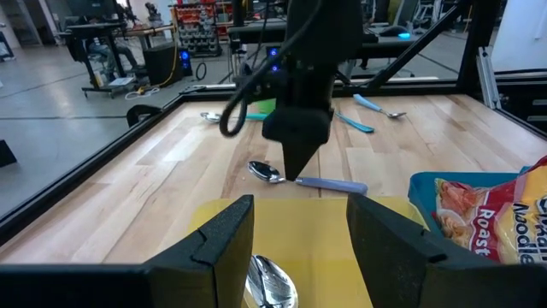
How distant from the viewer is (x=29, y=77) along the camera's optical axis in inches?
195.64

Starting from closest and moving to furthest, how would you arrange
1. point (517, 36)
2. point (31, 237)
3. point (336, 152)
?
point (31, 237)
point (336, 152)
point (517, 36)

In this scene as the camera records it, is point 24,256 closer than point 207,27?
Yes

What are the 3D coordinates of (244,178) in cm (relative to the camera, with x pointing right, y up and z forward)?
(-4.7, -3.2, 41.0)

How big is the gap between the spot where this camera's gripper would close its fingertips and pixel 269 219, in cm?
16.8

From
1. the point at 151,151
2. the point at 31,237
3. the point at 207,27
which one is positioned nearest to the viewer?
the point at 31,237

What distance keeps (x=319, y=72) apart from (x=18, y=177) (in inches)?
116.44

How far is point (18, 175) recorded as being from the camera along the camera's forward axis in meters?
2.296

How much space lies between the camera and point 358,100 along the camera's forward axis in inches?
25.95

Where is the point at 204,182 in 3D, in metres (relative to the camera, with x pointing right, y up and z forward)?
(-0.105, -0.038, 0.408)

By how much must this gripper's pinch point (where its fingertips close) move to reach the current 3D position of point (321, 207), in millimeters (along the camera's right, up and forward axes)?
(33, -29, 152)

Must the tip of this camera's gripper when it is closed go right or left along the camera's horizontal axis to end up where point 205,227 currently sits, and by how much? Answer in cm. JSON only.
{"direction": "left", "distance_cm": 3.0}

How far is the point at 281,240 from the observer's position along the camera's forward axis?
27.7 cm

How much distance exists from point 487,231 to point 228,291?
19.3cm

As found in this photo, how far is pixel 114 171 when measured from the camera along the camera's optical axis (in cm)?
45.5

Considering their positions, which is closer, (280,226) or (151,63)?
(280,226)

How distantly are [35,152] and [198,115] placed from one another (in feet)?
9.692

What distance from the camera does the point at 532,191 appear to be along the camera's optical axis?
0.176 meters

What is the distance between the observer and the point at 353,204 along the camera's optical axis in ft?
0.323

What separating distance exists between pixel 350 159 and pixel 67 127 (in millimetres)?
3790

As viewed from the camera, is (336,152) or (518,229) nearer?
(518,229)

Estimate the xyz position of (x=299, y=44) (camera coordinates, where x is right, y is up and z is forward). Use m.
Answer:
(0.019, 0.091, 0.224)

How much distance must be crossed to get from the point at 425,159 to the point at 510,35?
4.022m

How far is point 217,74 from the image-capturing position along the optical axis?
15.798 ft

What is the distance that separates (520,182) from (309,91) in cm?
18.9

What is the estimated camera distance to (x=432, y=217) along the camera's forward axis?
0.239 metres

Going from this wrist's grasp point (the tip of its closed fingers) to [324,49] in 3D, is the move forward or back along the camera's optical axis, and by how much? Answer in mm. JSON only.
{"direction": "forward", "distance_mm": 114}
